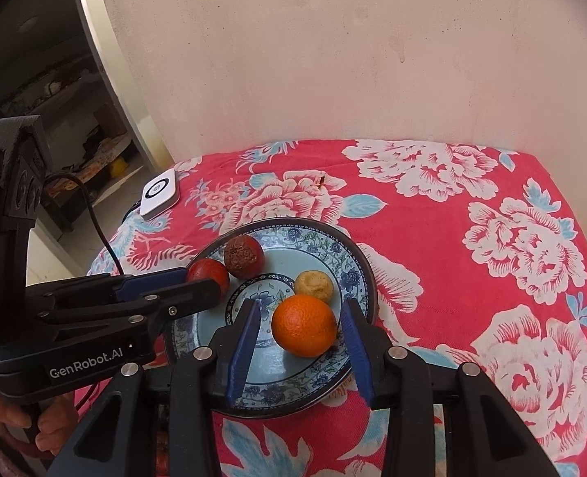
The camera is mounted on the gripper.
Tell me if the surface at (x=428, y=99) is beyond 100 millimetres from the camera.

Yep

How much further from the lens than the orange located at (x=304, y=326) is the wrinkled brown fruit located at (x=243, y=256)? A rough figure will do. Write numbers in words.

Fifty-two millimetres

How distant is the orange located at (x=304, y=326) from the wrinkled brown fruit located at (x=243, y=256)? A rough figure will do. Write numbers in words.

Seventy-one millimetres

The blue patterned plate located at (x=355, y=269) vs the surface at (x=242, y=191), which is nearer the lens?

The blue patterned plate located at (x=355, y=269)

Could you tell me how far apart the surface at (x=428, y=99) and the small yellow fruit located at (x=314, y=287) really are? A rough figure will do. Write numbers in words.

Two hundred forty-one millimetres

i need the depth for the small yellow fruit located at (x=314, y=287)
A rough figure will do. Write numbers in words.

One hundred forty-two millimetres

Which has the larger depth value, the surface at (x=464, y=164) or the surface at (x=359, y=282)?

The surface at (x=464, y=164)

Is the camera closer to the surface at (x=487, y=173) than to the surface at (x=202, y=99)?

Yep

